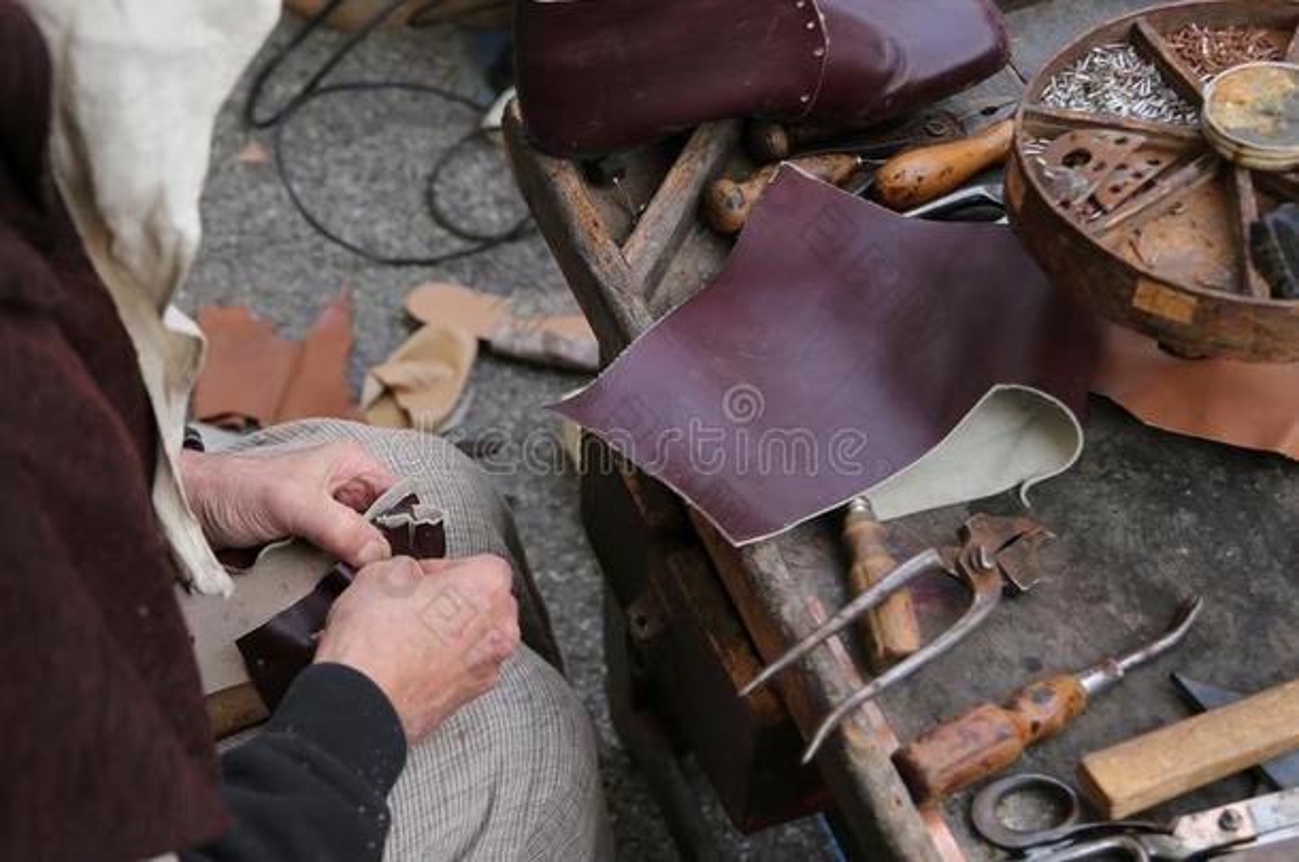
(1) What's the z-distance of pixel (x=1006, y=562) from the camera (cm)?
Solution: 135.3 cm
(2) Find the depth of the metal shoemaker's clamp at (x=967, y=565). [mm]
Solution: 1347 mm
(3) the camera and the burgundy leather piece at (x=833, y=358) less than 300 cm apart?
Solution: Yes
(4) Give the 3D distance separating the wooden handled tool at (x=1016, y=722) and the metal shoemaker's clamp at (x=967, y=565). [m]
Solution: 0.114 m
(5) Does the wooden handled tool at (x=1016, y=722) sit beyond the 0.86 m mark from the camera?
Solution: Yes
